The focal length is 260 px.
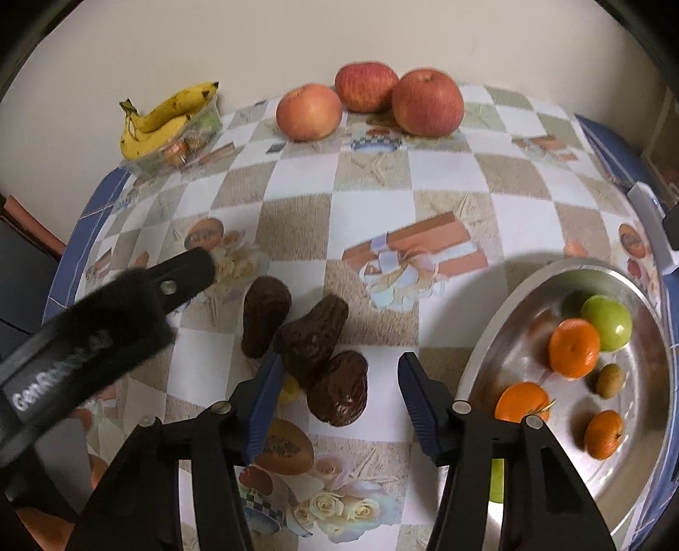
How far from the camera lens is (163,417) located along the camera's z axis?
0.168 m

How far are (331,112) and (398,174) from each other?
10.3 centimetres

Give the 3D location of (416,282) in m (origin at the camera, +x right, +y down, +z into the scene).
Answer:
(0.052, -0.006, 0.169)

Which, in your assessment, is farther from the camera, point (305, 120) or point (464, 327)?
point (305, 120)

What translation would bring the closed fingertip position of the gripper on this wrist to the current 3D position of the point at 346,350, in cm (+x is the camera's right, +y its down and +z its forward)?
(0.4, 0.1, 3.5)

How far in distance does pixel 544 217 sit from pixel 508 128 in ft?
0.493

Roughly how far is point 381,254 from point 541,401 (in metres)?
0.142

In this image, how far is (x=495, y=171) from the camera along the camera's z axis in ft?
0.603

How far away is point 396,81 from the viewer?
0.722 feet

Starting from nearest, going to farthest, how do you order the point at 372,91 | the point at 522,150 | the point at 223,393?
the point at 223,393, the point at 522,150, the point at 372,91

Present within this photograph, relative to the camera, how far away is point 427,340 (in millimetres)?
156

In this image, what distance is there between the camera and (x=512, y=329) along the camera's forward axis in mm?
129

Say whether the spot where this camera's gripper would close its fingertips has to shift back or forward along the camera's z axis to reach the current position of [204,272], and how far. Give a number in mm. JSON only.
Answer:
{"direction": "back", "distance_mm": 24}

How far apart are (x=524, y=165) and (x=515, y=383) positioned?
19.7cm

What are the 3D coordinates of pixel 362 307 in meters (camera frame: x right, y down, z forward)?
(0.016, 0.011, 0.173)

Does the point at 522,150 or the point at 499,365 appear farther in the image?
the point at 522,150

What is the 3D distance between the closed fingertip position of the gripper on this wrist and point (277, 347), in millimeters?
39

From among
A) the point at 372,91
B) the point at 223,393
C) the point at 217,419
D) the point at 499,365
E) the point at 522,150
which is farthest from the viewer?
the point at 372,91

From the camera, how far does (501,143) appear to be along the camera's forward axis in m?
0.205

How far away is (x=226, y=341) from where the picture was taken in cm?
18.4

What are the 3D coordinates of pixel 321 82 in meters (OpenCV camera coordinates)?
(-0.025, -0.318, 0.301)

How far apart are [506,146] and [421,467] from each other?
0.301 meters

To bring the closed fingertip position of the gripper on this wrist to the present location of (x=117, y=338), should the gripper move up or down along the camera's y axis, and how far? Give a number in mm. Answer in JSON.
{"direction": "up", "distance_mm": 24}

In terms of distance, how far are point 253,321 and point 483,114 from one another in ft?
1.117

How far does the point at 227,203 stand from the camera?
23.5 centimetres

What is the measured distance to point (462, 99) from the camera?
0.594 feet

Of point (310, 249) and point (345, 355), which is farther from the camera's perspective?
point (310, 249)
